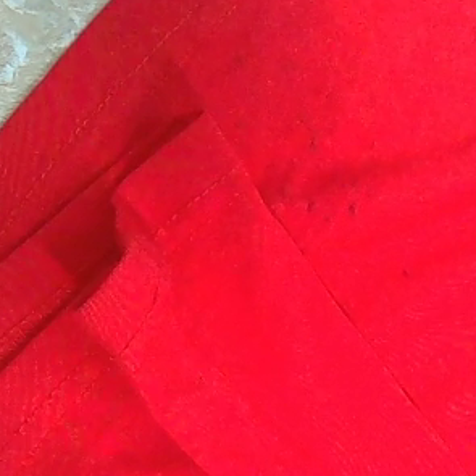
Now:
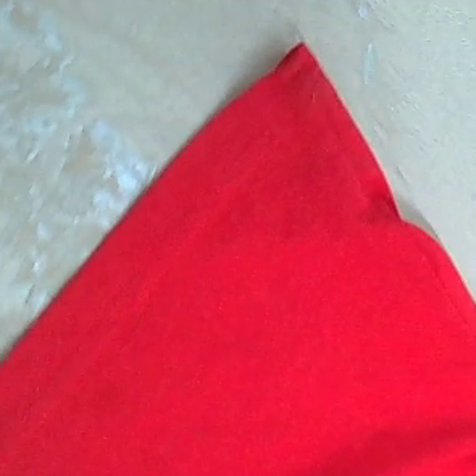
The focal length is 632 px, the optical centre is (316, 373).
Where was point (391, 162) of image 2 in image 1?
out of view
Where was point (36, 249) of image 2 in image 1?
out of view
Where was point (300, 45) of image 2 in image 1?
out of view
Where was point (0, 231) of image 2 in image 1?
out of view
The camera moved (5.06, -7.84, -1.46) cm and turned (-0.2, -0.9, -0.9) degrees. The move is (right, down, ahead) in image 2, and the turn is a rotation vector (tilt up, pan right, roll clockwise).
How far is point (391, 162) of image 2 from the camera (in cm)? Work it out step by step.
In image 1: out of view, so can't triangulate
Estimated depth ≈ 24.1 cm
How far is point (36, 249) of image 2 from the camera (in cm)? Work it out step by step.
In image 1: out of view, so can't triangulate
Estimated depth ≈ 17.2 cm
